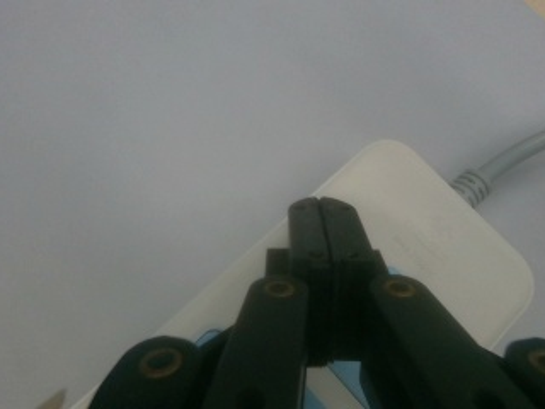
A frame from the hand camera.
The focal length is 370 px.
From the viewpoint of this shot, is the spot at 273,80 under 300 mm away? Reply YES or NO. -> YES.
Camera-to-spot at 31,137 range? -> 152 mm.
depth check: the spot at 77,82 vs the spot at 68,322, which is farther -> The spot at 77,82.
